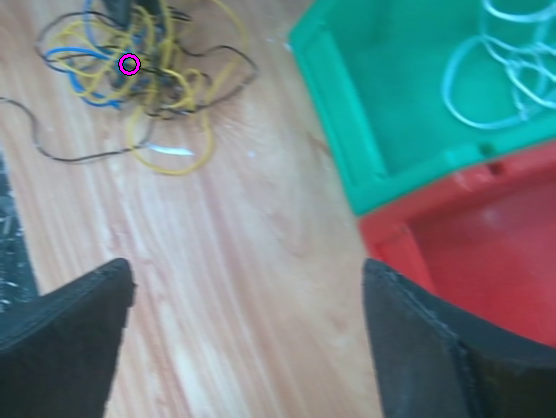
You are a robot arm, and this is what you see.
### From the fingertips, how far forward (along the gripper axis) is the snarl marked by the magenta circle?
~186 millimeters.

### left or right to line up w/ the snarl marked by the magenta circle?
Left.

